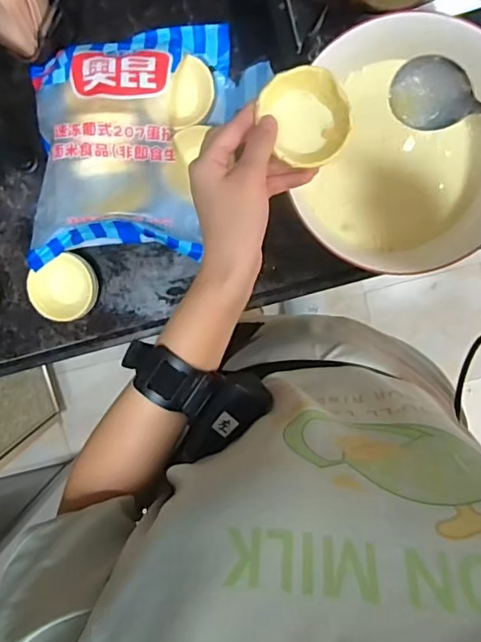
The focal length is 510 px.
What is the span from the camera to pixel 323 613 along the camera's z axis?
19.6cm

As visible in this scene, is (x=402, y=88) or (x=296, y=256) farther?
(x=296, y=256)

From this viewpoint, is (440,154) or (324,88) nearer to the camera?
(324,88)

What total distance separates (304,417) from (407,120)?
223mm

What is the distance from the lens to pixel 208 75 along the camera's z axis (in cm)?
49.9

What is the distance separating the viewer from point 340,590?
7.97 inches

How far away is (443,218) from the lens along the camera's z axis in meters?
0.478

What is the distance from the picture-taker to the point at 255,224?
343mm

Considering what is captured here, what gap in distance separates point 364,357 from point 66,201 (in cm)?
30.2

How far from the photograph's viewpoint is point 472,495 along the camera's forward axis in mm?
245

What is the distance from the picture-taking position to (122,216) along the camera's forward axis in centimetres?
46.7

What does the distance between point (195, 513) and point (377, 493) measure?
8.5 cm

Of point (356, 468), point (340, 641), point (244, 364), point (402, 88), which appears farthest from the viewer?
point (244, 364)

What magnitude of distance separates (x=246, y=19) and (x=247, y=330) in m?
0.314

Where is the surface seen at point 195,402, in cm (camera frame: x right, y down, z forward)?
(-3.3, 5.8, 36.2)

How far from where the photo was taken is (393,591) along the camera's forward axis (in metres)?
0.202

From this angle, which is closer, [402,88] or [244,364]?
[402,88]

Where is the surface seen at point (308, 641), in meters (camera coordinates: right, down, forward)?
(0.025, 0.119, 0.188)

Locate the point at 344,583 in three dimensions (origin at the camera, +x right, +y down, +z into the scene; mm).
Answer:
(42, 105, 204)

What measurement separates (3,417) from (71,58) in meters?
0.767

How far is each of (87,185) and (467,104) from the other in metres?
0.314

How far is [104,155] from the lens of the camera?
1.521 ft

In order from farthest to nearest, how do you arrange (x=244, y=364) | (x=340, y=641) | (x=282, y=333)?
(x=282, y=333) > (x=244, y=364) > (x=340, y=641)
